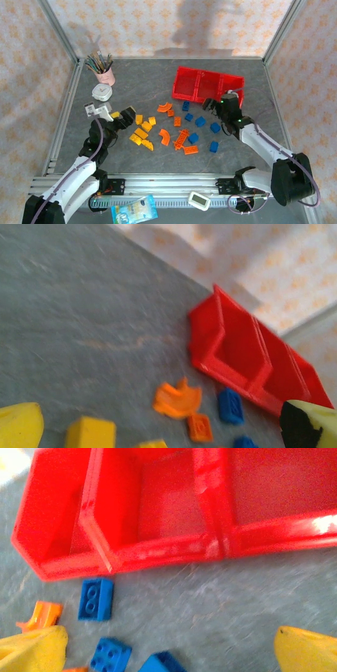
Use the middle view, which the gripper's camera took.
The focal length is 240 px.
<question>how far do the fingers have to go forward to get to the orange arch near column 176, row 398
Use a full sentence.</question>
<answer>In the pointing direction, the distance still to close between the jaws and the orange arch near column 176, row 398 is 17.9 cm.</answer>
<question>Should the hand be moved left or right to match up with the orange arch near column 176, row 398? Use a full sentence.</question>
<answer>Relative to the end effector, the orange arch near column 176, row 398 falls on the right.</answer>
